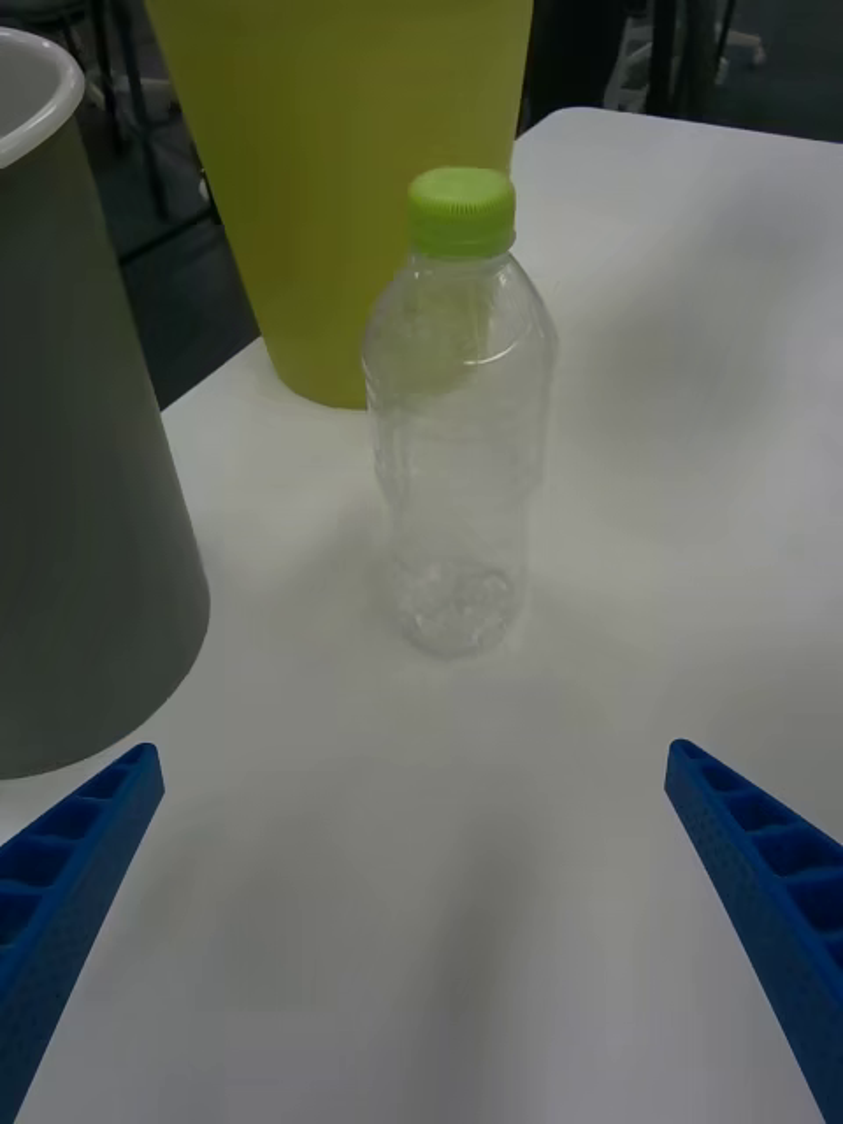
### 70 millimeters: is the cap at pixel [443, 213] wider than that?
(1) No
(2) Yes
(1)

